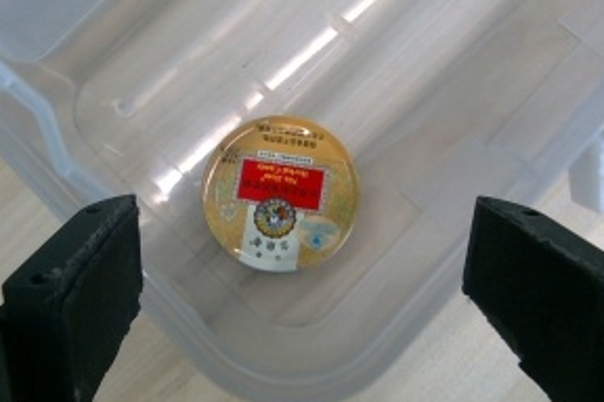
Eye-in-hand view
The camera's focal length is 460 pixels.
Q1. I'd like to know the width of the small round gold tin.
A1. 6.8cm.

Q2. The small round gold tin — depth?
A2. 19.9cm.

